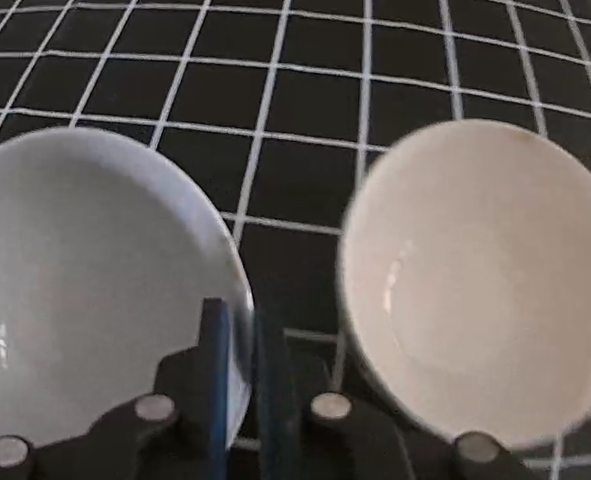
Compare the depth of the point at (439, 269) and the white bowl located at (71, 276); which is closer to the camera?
white bowl located at (71, 276)

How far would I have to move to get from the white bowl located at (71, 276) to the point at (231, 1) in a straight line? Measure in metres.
0.204

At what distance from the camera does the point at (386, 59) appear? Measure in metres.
0.246

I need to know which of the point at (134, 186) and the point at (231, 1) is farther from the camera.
point at (231, 1)

